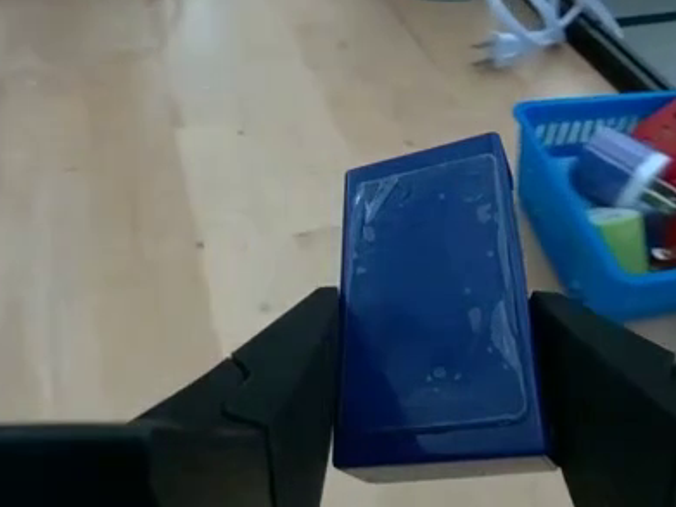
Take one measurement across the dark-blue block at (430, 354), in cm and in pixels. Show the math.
True size ≈ 6.1 cm
Edges: (411, 155), (442, 474)
Size in pixels = sqrt((442 - 411)^2 + (474 - 155)^2) = 321 px
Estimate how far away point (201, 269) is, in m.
0.27
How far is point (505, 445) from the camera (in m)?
0.08
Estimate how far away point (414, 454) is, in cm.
8.5
